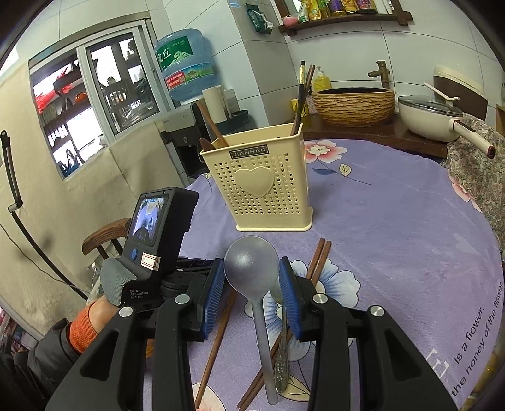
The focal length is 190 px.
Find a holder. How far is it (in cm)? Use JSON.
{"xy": [262, 176], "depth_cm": 25.9}
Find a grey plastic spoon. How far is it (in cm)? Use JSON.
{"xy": [264, 332], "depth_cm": 10.8}
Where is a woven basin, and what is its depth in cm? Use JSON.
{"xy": [353, 104], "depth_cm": 54.9}
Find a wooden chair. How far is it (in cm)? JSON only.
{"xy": [103, 237], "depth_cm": 51.6}
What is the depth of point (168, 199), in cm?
15.6
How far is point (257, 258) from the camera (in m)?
0.12
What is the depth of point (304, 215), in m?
0.29
